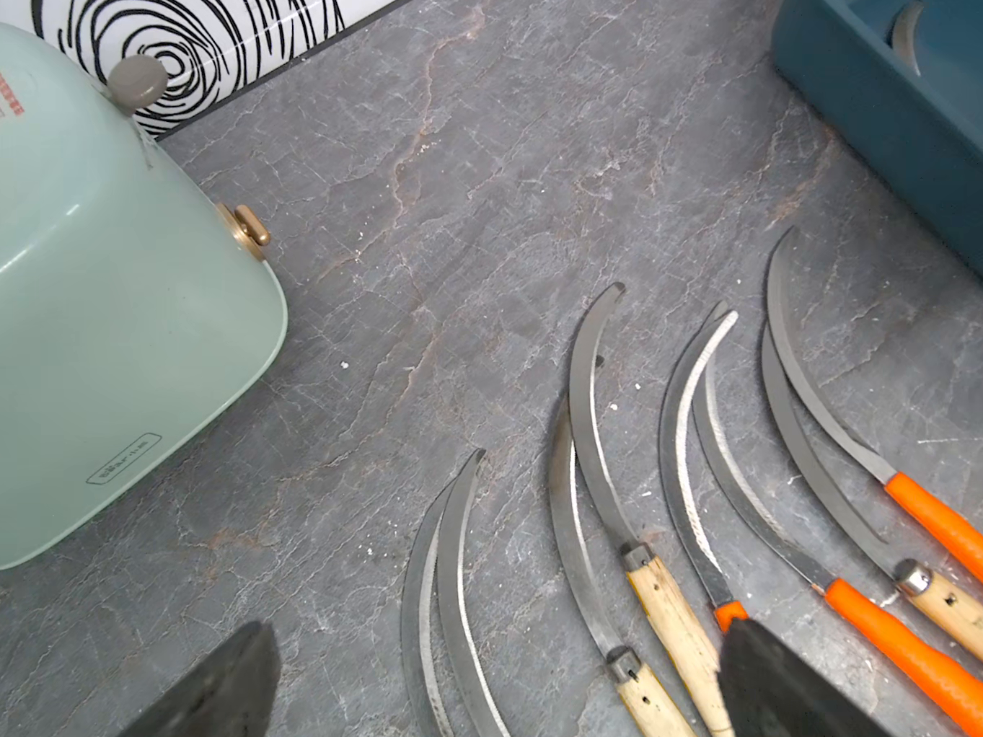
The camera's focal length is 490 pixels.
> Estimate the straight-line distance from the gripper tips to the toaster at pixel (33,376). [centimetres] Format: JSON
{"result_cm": 21.6}
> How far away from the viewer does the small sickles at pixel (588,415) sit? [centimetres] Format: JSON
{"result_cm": 30.1}
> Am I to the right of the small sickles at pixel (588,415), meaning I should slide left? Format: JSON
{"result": false}
